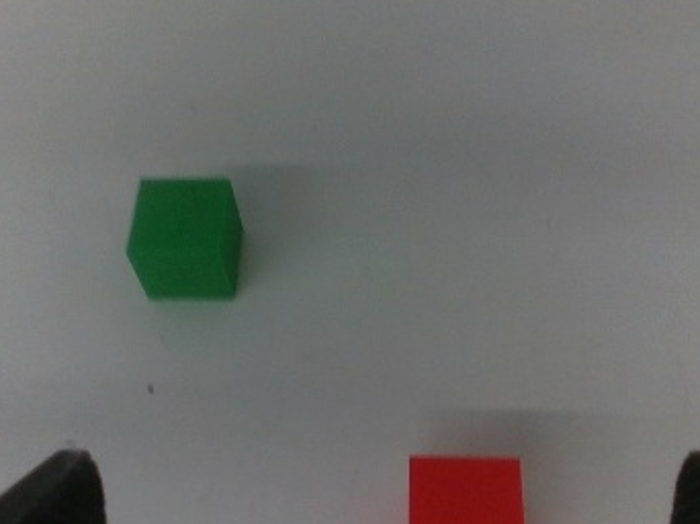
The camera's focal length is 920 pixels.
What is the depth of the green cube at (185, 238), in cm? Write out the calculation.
Real span ≈ 6.5 cm
Edge pixels: (185, 179), (185, 297)
Span in the image = 297 - 179 = 118 px
Distance = focal length · real span / span in the image = 920 · 6.5 / 118 = 50.7 cm
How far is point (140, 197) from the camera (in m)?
0.48
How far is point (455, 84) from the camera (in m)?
0.58
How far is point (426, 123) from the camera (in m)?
0.56
